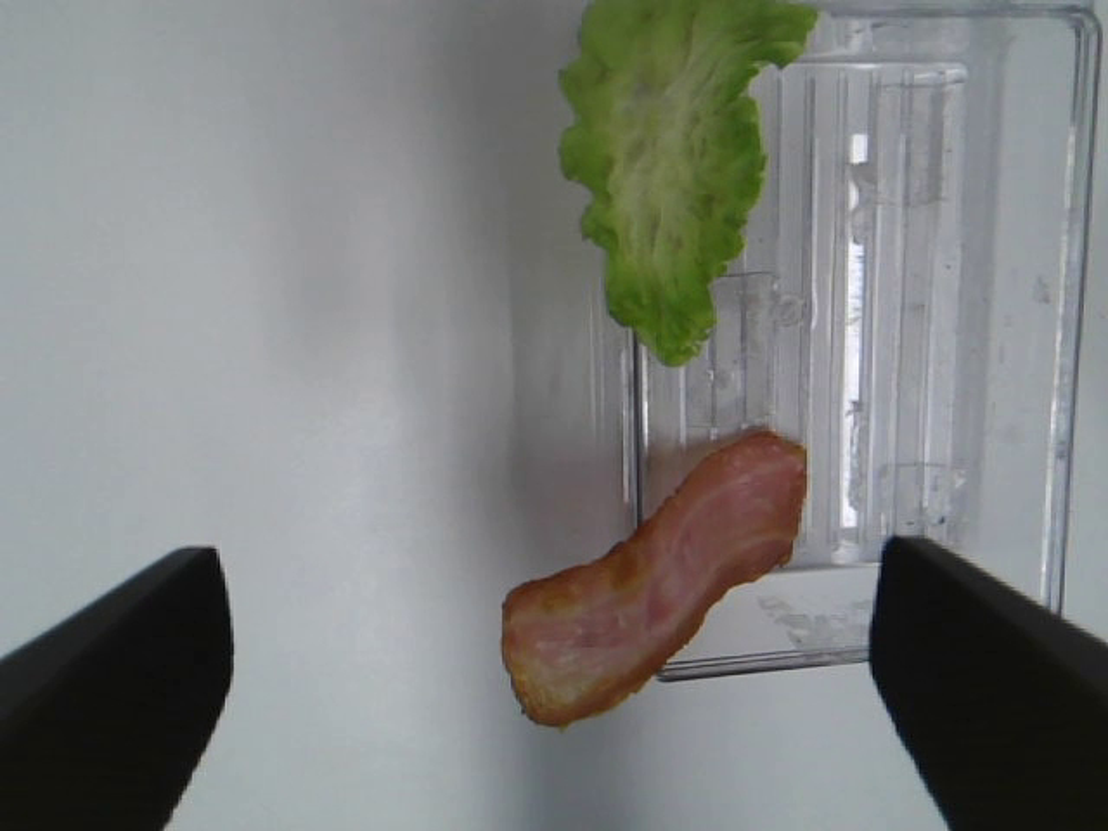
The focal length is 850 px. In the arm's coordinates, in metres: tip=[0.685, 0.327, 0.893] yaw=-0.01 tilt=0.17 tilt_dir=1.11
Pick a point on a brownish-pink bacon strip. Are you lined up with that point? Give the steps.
Brownish-pink bacon strip: at (591, 631)
Going straight down, the gripper lands at: (504, 371)
Offset right in the picture ≈ 0.021 m
Offset up in the picture ≈ -0.057 m
Picture right, in the arm's axes = (cos(yaw), sin(yaw)) = (cos(-0.01), sin(-0.01)) = (1.000, -0.010)
Picture up, in the arm's axes = (-sin(yaw), cos(yaw)) = (0.010, 1.000)
Move = offset right × picture right + offset up × picture up = 0.021 × (1.000, -0.010) + (-0.057) × (0.010, 1.000) = (0.020, -0.057) m
Goal = tip + move = (0.685, 0.327) + (0.020, -0.057) = (0.705, 0.270) m
Length of the move = √(0.020² + (-0.057)²) = 0.060 m
Lined up (within 0.02 m)? 0.060 ≥ 0.02, so no
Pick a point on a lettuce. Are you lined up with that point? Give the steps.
Lettuce: at (663, 139)
Going straight down, the gripper lands at: (504, 371)
Offset right in the picture ≈ 0.041 m
Offset up in the picture ≈ 0.071 m
Picture right, in the arm's axes = (cos(yaw), sin(yaw)) = (cos(-0.01), sin(-0.01)) = (1.000, -0.010)
Picture up, in the arm's axes = (-sin(yaw), cos(yaw)) = (0.010, 1.000)
Move = offset right × picture right + offset up × picture up = 0.041 × (1.000, -0.010) + 0.071 × (0.010, 1.000) = (0.042, 0.071) m
Goal = tip + move = (0.685, 0.327) + (0.042, 0.071) = (0.727, 0.398) m
Length of the move = √(0.042² + 0.071²) = 0.082 m
Lined up (within 0.02 m)? 0.082 ≥ 0.02, so no
